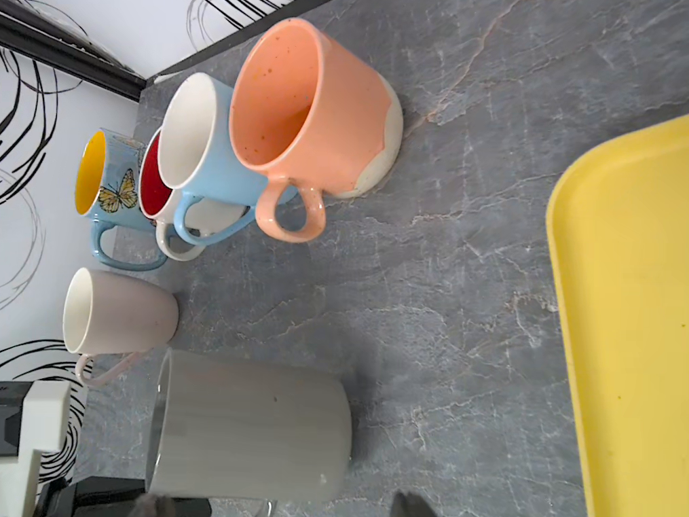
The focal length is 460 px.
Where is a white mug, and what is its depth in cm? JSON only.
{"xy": [121, 314], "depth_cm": 45.9}
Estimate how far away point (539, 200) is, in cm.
24.5
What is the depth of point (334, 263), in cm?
35.0
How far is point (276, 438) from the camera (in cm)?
26.2
